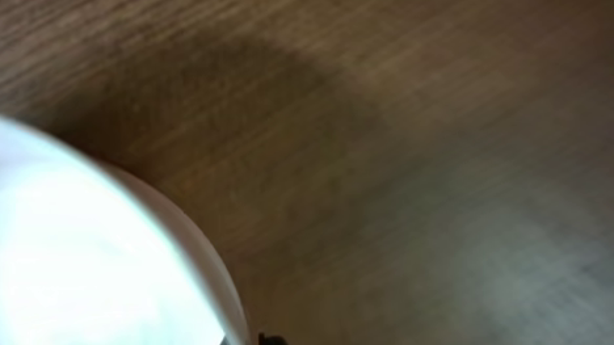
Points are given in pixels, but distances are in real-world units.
need distance the spot at pixel (x=130, y=141) to the spot at pixel (x=106, y=106)
Use a full sentence. Answer: The spot at pixel (x=130, y=141) and the spot at pixel (x=106, y=106) sit about 0.01 metres from each other.
How far off is the spot at pixel (x=316, y=180) from the spot at pixel (x=1, y=37)? Reply in plain English. Answer: Straight-line distance, the spot at pixel (x=1, y=37) to the spot at pixel (x=316, y=180): 0.09 metres.
Straight-line distance, the spot at pixel (x=194, y=105) to the spot at pixel (x=395, y=17)? Use a full sentence. Answer: The actual distance between the spot at pixel (x=194, y=105) and the spot at pixel (x=395, y=17) is close to 0.06 metres.
distance from camera to the spot at pixel (x=194, y=105)? Use a full sentence. Answer: The range from the camera to the spot at pixel (x=194, y=105) is 0.11 metres.
How far back from the lens is the spot at pixel (x=106, y=106)? Use a full sentence. Answer: The camera's distance to the spot at pixel (x=106, y=106) comes out to 0.11 metres.
